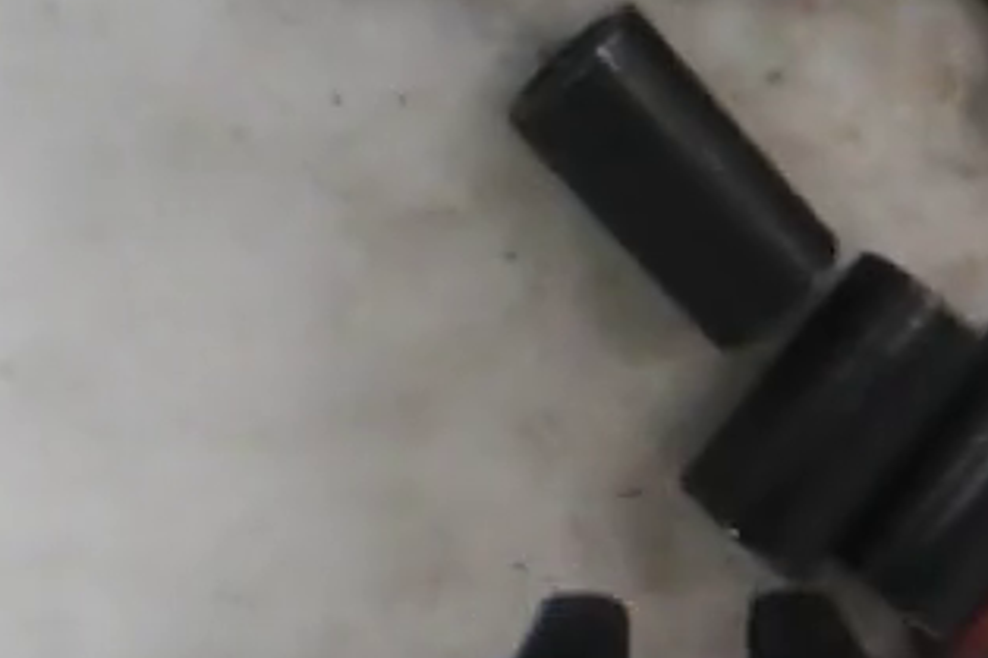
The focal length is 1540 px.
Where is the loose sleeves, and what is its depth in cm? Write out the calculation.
Position in the image: (674, 177)
Edges: (613, 234), (737, 127)
Size in the image = √((737 - 613)² + (234 - 127)²) = 164 px
True size ≈ 1.6 cm
Depth = focal length × true size / size in the image = 1540 × 1.6 / 164 = 15.0 cm
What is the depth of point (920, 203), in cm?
17.5
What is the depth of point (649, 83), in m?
0.15
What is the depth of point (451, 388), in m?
0.17
